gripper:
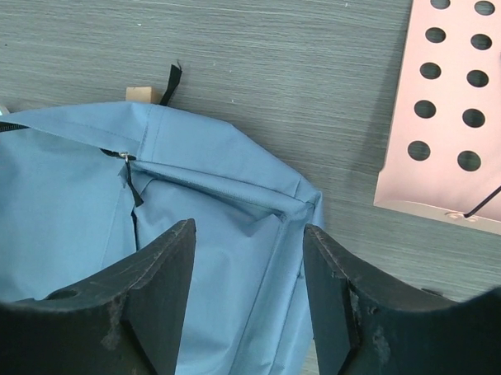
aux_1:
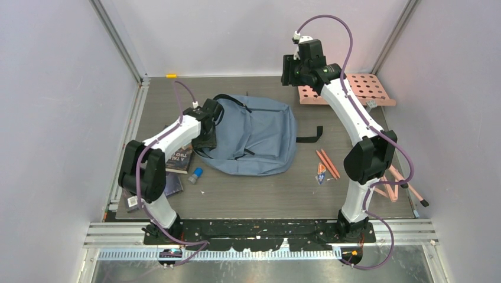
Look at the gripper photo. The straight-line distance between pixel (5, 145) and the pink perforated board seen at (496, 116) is 47.3 cm.
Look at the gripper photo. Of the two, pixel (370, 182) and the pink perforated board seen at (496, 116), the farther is pixel (370, 182).
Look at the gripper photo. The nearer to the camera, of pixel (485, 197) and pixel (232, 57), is pixel (485, 197).
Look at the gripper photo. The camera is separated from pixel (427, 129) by 32.3 cm.
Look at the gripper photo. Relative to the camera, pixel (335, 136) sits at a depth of 38.5 cm.
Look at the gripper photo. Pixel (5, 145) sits 36.0 cm from the camera.
